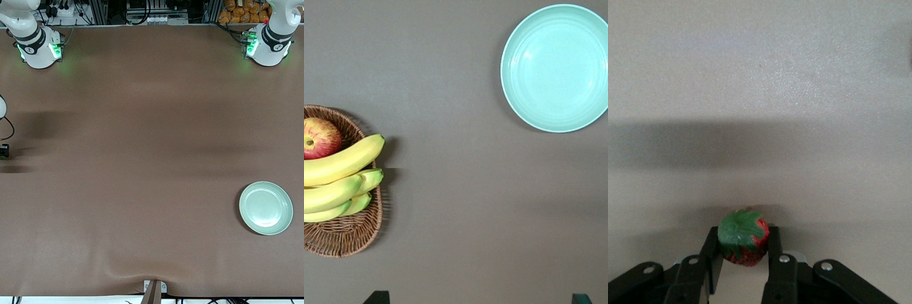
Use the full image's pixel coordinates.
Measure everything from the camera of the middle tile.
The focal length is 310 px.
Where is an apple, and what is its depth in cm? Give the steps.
Location: (314, 138)
Opposite edges: (315, 118), (315, 158)
Apparent size = 158 - 118 = 40 px
True size ~ 6.6 cm
Depth = focal length * true size / apparent size = 310 * 6.6 / 40 = 51.1 cm
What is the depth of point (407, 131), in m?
0.556
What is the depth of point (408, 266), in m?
0.620
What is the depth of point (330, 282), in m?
0.632
